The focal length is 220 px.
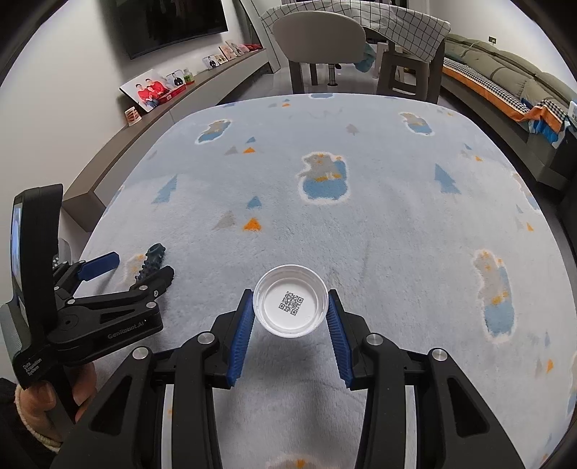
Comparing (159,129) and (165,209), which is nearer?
(165,209)

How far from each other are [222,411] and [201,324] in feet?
0.230

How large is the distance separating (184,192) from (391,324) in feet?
0.861

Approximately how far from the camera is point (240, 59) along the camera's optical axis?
54.09 inches

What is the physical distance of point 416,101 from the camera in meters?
0.351

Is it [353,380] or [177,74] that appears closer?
[353,380]

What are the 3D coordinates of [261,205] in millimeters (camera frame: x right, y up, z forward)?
(-28, 40, 217)

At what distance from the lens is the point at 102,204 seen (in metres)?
0.514

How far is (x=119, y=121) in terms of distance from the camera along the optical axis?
74.0cm

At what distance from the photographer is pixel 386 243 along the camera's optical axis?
176mm

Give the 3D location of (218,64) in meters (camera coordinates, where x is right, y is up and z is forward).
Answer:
(-0.601, 1.535, 1.334)

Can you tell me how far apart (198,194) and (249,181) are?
0.064 meters

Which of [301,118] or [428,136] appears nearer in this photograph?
[428,136]

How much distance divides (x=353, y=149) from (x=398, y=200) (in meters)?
0.099

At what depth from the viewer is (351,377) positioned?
6.3 cm

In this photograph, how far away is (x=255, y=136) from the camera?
302 mm

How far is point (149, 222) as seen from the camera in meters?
0.230

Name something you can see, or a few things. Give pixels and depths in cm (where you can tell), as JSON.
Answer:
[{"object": "sofa", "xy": [505, 72]}, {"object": "white round lid", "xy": [290, 305], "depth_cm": 12.3}, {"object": "chair", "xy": [317, 36]}]
